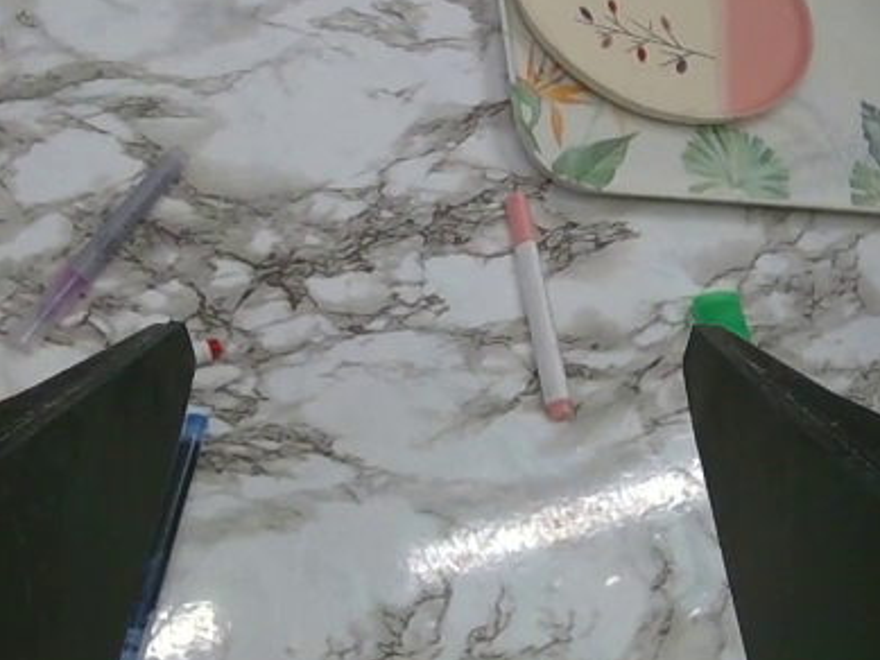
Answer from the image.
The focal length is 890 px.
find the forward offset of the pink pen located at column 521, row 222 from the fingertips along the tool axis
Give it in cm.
22.2
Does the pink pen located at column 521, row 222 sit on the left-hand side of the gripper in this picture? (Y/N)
N
